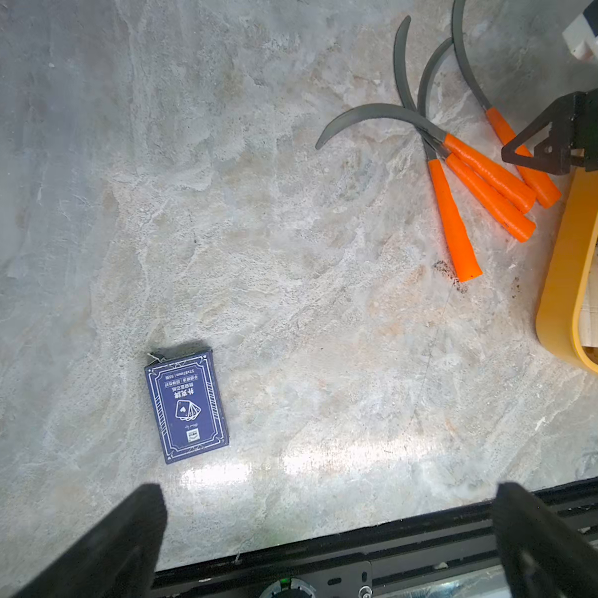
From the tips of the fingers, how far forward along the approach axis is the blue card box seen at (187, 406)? 18.6 centimetres along the approach axis.
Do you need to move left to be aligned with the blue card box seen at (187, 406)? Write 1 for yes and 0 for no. 1
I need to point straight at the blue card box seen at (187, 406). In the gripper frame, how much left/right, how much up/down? It's 13.5 centimetres to the left and 14.0 centimetres down.
